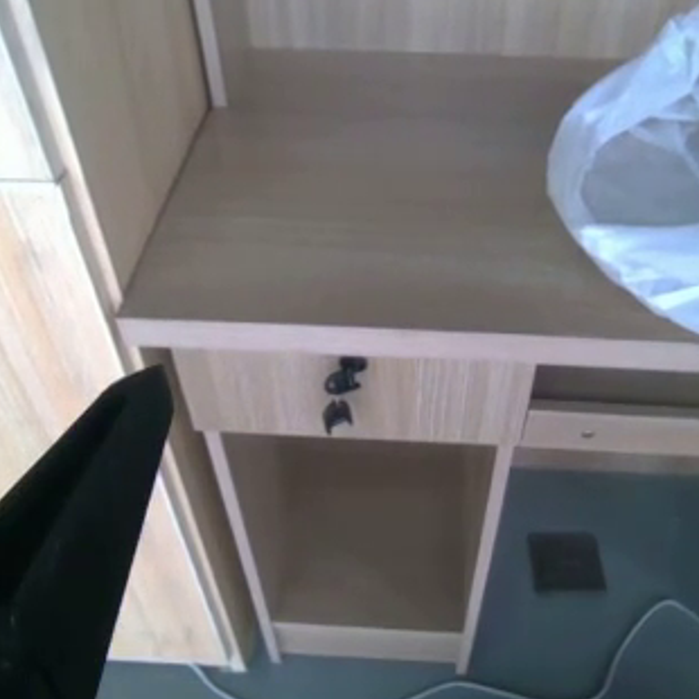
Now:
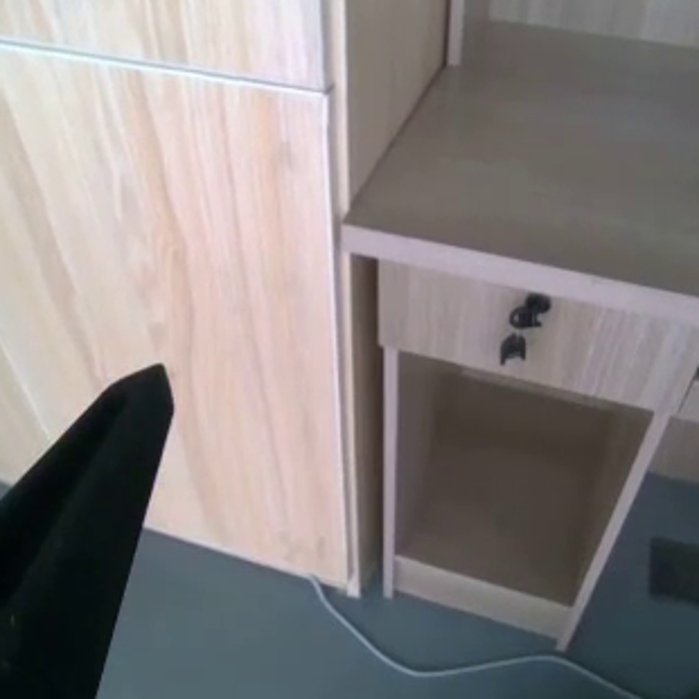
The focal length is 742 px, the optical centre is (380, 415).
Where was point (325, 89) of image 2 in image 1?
[55, 177]
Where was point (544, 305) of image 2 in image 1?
[360, 365]
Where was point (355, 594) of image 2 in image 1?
[239, 668]
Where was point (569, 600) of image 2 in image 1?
[458, 627]
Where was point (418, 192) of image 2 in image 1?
[199, 263]
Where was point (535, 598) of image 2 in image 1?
[425, 632]
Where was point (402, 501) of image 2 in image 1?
[266, 569]
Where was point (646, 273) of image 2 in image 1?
[457, 316]
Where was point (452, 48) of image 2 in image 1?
[214, 89]
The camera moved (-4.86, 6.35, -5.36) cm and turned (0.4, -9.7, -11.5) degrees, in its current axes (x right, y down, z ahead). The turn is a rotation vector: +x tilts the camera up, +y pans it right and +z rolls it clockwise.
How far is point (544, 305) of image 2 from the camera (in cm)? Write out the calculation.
Same point in image 1: (360, 365)
Lens distortion: small
Corrected for the turn = (360, 365) rotated by (-0.4, 9.7, 11.5) degrees = (496, 379)
Parallax in y = 379 − 305 = 74 px
Pixels from centre = 379 − 415 = -36 px
Depth = (focal length × move down − pixels from centre × move ahead) / parallax = (742 × 6.35 − (-36) × (-5.36)) / 74 = (4711.7 − 192.96) / 74 = 4518.74 / 74 = 61.1 cm
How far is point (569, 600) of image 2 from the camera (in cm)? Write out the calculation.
Same point in image 1: (458, 627)
Lens distortion: small
Corrected for the turn = (458, 627) rotated by (-0.4, 9.7, 11.5) degrees = (541, 663)
Parallax in y = 663 − 600 = 63 px
Pixels from centre = 663 − 415 = 248 px
Depth = (focal length × move down − pixels from centre × move ahead) / parallax = (742 × 6.35 − 248 × (-5.36)) / 63 = (4711.7 − (-1329.28)) / 63 = 6040.98 / 63 = 95.9 cm
